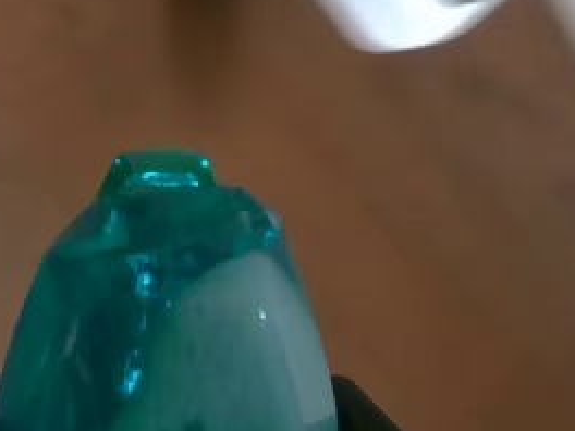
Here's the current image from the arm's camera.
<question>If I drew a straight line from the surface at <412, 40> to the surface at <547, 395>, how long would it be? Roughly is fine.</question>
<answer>Looks like 33 cm.</answer>
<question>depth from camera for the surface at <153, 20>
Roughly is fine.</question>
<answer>About 36 cm.</answer>
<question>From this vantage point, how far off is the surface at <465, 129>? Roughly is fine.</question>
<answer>Roughly 50 cm from the viewpoint.</answer>
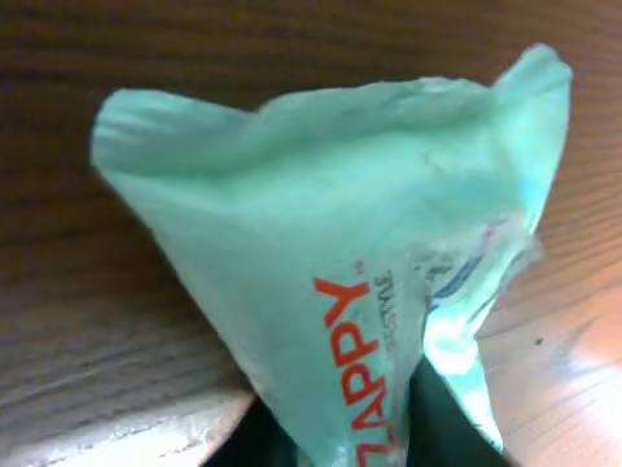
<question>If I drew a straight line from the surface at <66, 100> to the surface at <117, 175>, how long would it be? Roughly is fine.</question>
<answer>Looks like 1 cm.</answer>
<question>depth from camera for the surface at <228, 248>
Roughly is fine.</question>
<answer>About 7 cm.</answer>
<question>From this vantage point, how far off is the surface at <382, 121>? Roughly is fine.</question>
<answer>Roughly 8 cm from the viewpoint.</answer>
